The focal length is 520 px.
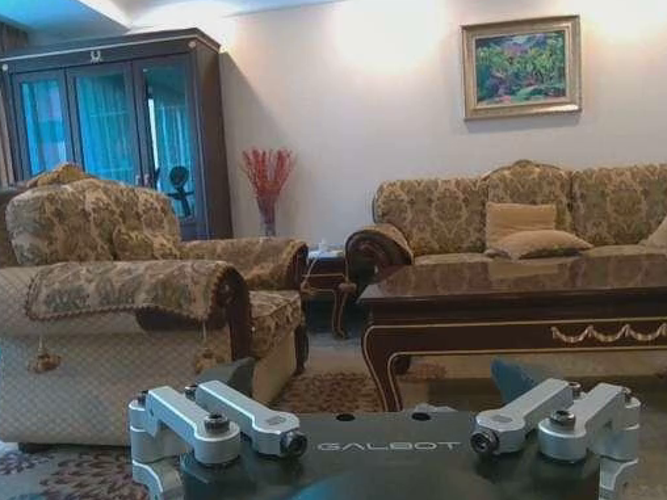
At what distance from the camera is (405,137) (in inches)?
147.70

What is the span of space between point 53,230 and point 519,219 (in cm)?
260.5

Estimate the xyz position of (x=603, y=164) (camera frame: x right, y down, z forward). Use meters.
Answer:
(1.868, -0.591, 3.521)

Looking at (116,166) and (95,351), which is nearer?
(95,351)

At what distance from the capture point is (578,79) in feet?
11.46

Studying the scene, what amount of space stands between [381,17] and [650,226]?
2.30 m

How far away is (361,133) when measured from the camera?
3.81m

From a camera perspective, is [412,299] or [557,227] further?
[557,227]

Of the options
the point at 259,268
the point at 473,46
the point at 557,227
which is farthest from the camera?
the point at 473,46

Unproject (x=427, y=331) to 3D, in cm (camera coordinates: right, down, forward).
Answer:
(31.1, 26.9, 170.4)

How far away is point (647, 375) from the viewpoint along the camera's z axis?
2185 millimetres

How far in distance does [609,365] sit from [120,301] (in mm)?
2108

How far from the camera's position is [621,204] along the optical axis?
3202 mm

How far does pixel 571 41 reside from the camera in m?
3.48

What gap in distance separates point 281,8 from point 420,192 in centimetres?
174.4

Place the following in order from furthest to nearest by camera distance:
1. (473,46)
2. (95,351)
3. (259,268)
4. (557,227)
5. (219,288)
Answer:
(473,46) > (557,227) > (259,268) > (95,351) > (219,288)

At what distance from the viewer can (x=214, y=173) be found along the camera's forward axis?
12.431ft

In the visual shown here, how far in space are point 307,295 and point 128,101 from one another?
212.3 cm

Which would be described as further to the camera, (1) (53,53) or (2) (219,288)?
(1) (53,53)

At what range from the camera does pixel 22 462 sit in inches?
70.72

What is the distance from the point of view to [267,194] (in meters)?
3.80

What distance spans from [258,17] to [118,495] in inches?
133.67

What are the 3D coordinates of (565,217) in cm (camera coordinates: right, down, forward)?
(150.1, -21.3, 330.6)
